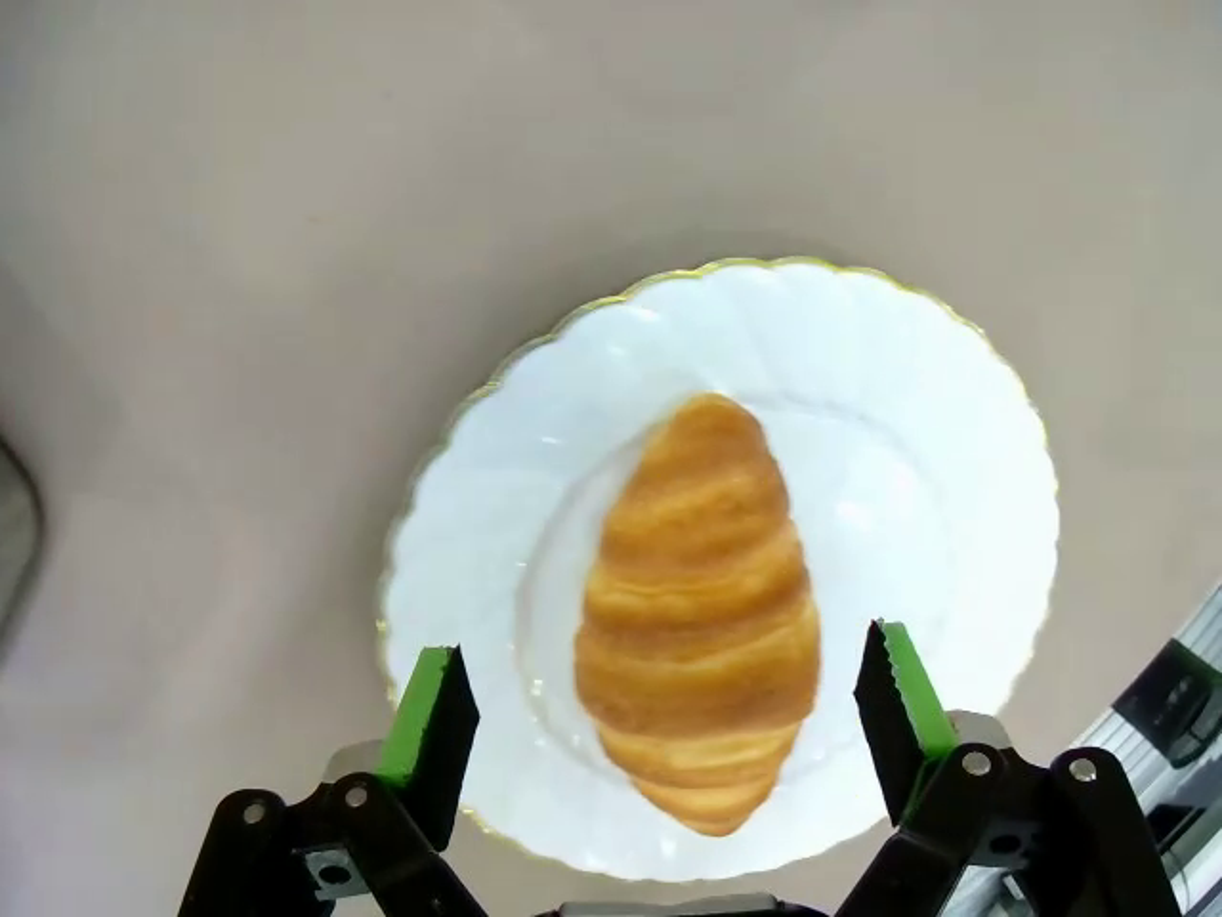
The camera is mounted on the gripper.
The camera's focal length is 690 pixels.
Can you tell me which is farther away, the round white plate or the golden-brown croissant? Answer in a sentence.
My answer is the round white plate.
How wide should I open the fingers to get around the golden-brown croissant in metres? Tell me briefly.
0.065 m or so.
Kindly provide the distance between the golden-brown croissant near x=701, y=608 and the round white plate near x=917, y=461. Measure in metres. Tell me briefly.
roughly 0.085 m
